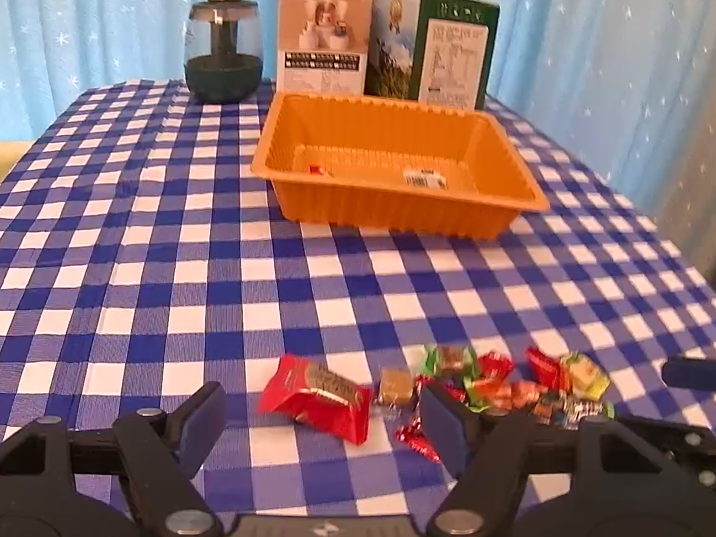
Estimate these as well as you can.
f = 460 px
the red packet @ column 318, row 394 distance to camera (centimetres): 25.4
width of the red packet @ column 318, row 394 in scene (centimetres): 3.6
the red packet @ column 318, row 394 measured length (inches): 2.5
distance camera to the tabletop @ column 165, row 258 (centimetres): 38.1
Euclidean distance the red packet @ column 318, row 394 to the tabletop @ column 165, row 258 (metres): 0.203
